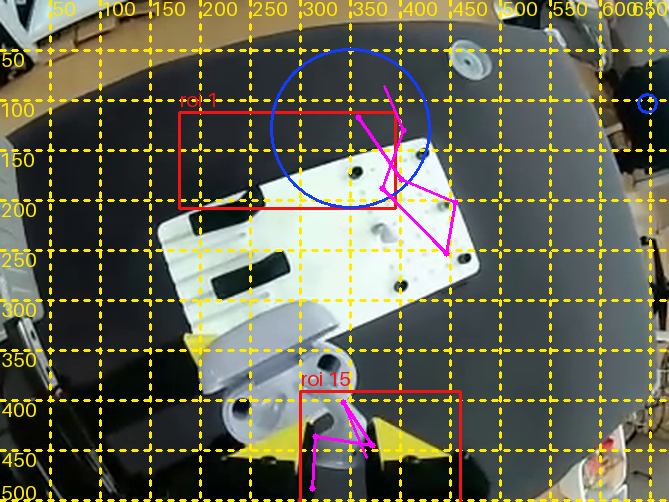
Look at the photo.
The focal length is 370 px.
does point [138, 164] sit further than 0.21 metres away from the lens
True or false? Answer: true
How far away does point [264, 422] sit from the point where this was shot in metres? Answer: Measured from the camera, point [264, 422] is 0.115 metres away.
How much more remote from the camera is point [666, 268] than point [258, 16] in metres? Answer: Along the optical axis, point [666, 268] is offset behind point [258, 16] by 0.371 metres.
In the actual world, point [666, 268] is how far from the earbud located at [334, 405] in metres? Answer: A straight line from point [666, 268] to the earbud located at [334, 405] would be 2.478 metres long.
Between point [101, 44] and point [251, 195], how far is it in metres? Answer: In the real scene, point [251, 195] and point [101, 44] are separated by 1.358 metres, point to point.
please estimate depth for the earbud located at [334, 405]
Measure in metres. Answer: The earbud located at [334, 405] lies at roughly 0.103 metres from the camera.
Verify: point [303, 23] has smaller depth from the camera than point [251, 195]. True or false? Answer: false
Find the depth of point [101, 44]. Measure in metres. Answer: In camera coordinates, point [101, 44] has a depth of 1.047 metres.
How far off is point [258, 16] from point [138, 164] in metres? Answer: The vector from point [138, 164] to point [258, 16] has a length of 1.188 metres.
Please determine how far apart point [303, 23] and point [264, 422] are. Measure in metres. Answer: Going straight from point [303, 23] to point [264, 422] covers 1.449 metres.
